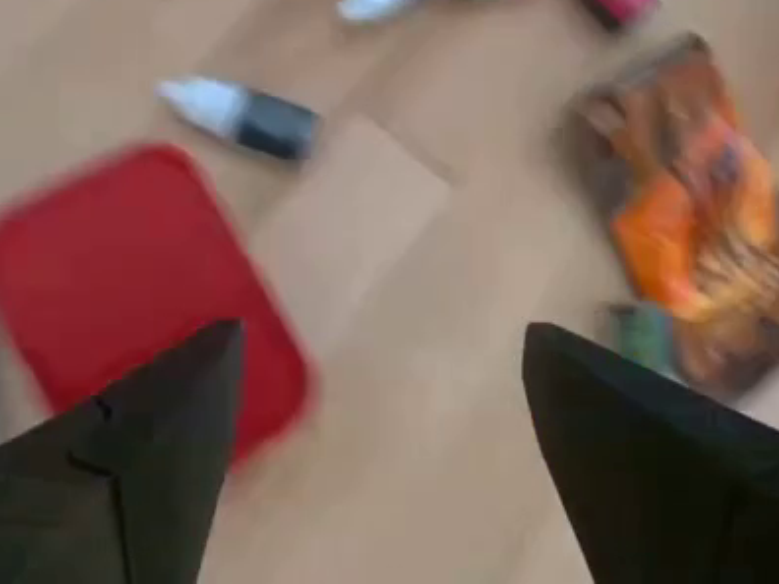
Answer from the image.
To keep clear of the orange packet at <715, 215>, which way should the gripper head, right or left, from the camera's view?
Left.

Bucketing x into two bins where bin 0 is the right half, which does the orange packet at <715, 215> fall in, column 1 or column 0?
Column 0.

